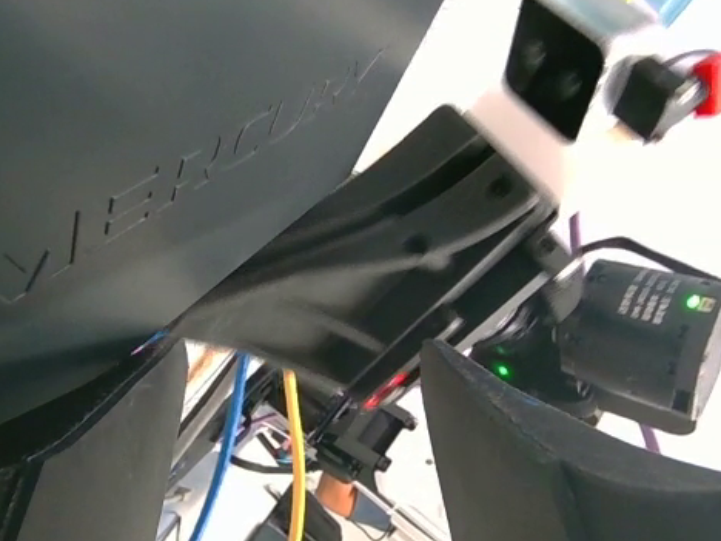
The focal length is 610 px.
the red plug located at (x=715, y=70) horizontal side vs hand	right
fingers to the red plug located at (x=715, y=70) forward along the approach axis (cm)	9
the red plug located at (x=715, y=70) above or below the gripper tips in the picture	above
